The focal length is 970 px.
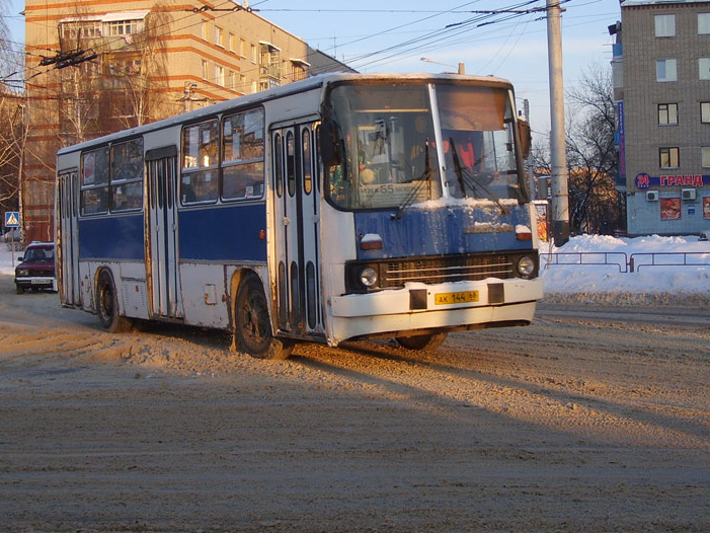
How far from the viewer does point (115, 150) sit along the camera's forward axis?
16139mm

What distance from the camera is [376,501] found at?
5794mm

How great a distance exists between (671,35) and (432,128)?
5541 centimetres

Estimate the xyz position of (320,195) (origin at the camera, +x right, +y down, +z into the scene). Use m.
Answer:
(-0.37, -0.76, 10.34)

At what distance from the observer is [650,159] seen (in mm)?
61246

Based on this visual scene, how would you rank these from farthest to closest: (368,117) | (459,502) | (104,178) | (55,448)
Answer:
(104,178)
(368,117)
(55,448)
(459,502)

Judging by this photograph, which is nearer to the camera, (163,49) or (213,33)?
(163,49)

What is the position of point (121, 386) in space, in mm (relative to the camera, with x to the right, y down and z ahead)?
(-2564, 1313, 10667)

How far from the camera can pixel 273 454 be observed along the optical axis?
23.3 feet

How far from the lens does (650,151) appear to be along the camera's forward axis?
6129 centimetres

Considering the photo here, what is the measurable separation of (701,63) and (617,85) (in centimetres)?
993

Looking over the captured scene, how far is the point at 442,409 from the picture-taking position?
8.60 m

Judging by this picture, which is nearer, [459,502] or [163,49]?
[459,502]

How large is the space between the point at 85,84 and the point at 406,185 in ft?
133

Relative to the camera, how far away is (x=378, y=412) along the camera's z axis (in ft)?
28.1

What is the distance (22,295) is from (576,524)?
28.2 m

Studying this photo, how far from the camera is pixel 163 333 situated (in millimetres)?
16697

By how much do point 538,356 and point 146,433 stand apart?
552cm

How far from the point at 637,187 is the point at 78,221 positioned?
48.9m

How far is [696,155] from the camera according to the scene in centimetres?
6108

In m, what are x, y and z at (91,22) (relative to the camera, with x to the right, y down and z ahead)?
(-15.78, -14.60, 57.65)

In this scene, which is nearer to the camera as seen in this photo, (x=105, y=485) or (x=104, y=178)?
(x=105, y=485)

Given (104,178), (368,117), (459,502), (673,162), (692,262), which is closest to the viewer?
(459,502)
